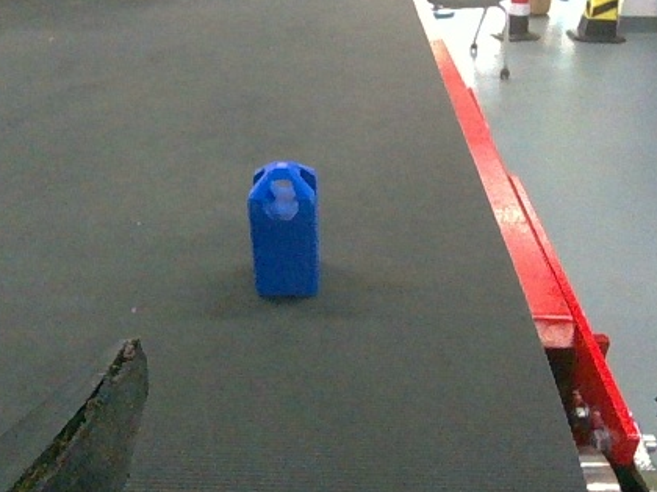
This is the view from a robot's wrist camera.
range to the surface at (585, 406) (m): 0.41
farther from camera (the surface at (7, 24) vs the surface at (470, 130)): surface at (7, 24)
the surface at (399, 161) vs the surface at (235, 380) closest: surface at (235, 380)
greater camera distance (the surface at (316, 450), the surface at (441, 36)): surface at (441, 36)
Euclidean the surface at (585, 406)–the surface at (235, 380) (m): 0.23
